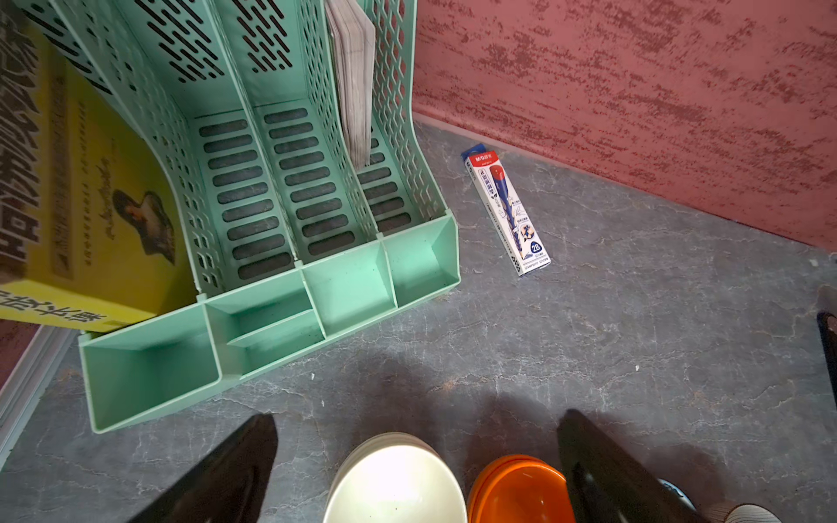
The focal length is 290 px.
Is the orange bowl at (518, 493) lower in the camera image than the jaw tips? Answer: yes
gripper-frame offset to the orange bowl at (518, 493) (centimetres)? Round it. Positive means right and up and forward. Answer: [+10, -24, +10]
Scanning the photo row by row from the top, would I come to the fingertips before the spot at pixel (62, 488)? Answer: yes
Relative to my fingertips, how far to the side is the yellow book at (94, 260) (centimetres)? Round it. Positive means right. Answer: -21
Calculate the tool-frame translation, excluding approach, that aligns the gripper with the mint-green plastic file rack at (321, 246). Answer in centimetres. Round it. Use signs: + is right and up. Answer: [-12, -6]
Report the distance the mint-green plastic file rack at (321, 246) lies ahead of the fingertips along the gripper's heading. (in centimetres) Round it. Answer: 27
